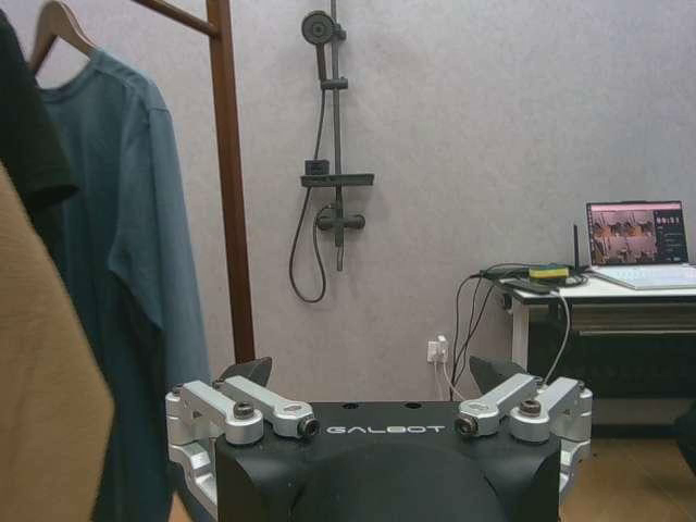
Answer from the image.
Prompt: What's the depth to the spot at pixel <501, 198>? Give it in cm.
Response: 168.0 centimeters

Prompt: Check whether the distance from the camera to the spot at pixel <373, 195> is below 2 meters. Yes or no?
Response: yes

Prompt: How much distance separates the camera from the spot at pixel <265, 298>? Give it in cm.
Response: 180.0 centimeters

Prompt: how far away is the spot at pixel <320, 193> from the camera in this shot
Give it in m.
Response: 1.711 meters

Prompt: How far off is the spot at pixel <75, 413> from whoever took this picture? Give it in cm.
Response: 36.1 centimeters

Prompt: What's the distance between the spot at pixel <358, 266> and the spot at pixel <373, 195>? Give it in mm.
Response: 296 millimeters

